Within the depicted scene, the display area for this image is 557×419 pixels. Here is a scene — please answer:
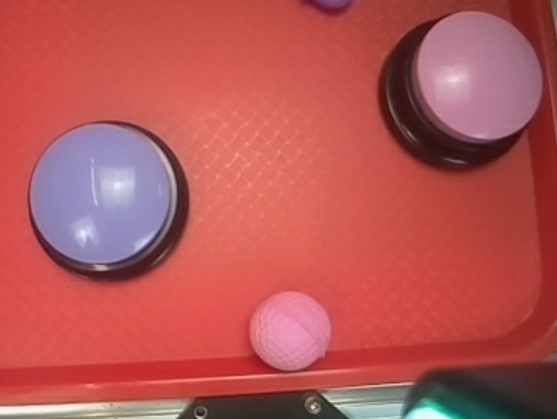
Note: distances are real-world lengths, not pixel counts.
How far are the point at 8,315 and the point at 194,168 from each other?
0.448 feet

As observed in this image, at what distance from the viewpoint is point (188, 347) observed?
27.8cm

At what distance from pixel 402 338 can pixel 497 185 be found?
10.7 centimetres

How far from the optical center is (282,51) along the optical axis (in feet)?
1.031

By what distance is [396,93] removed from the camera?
0.980 ft

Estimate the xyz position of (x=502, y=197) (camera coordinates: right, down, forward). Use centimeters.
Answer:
(13.3, -0.7, 31.3)

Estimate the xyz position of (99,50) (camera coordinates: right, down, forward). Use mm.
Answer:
(-106, -96, 301)

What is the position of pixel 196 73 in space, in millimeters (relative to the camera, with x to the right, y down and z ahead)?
(-48, -81, 306)

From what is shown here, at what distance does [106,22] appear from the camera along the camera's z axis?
11.99 inches

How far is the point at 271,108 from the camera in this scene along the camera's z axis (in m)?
0.307

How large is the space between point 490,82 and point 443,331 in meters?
0.138

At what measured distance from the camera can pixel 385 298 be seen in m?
0.295

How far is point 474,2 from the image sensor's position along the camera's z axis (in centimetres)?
33.1

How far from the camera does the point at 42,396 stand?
248 millimetres

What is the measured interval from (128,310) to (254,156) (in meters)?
0.115

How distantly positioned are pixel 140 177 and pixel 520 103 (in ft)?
0.671

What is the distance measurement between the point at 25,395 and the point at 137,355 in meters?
0.064

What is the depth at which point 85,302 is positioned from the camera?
0.906 ft
